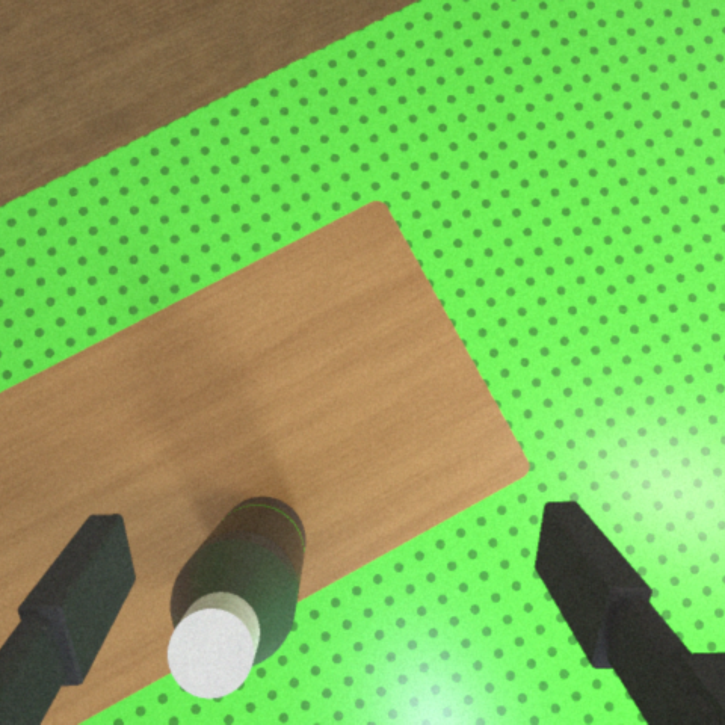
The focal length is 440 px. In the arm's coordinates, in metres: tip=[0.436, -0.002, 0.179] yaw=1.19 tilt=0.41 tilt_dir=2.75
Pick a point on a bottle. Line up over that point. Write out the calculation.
Bottle: pixel (236, 597)
Going straight down, the gripper lands at: (331, 456)
Offset right in the picture ~ -0.038 m
Offset up in the picture ~ -0.038 m
Picture right, in the arm's axes = (cos(yaw), sin(yaw)) = (cos(1.19), sin(1.19)) = (0.372, 0.928)
Picture up, in the arm's axes = (-sin(yaw), cos(yaw)) = (-0.928, 0.372)
Move = offset right * picture right + offset up * picture up = -0.038 * (0.372, 0.928) + (-0.038) * (-0.928, 0.372) = (0.021, -0.049) m
Target = tip + move = (0.436, -0.002) + (0.021, -0.049) = (0.457, -0.051) m
Distance to move = sqrt(0.021**2 + (-0.049)**2) = 0.053 m
Lined up before moving (within 0.02 m)? 0.053 >= 0.02, so no
